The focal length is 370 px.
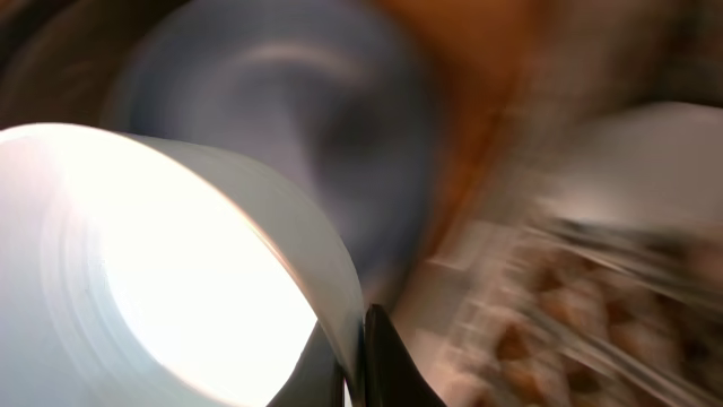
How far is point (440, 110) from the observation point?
0.27m

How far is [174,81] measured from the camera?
244mm

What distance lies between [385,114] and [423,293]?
0.414 ft

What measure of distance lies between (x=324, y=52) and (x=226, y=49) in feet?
0.22

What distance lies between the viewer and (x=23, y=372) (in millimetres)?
118

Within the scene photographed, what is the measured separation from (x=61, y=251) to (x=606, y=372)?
12.49 inches

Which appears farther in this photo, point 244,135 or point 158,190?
point 244,135

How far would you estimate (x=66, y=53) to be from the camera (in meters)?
0.27

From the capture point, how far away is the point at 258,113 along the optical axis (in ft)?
0.88

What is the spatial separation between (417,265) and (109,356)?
0.602 feet

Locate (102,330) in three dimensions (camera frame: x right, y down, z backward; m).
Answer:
(-0.094, 0.047, -0.133)

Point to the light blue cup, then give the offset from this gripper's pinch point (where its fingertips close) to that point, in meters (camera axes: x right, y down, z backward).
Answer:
(171, 260), offset (-0.067, -0.014, -0.037)

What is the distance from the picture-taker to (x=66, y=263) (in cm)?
12.4

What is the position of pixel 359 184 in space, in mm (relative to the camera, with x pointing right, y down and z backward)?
(1, -12, -263)

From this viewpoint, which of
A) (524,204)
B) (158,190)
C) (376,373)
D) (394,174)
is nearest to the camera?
(376,373)

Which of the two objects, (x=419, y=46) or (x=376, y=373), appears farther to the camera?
(x=419, y=46)

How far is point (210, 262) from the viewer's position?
0.13 metres

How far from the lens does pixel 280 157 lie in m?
0.27
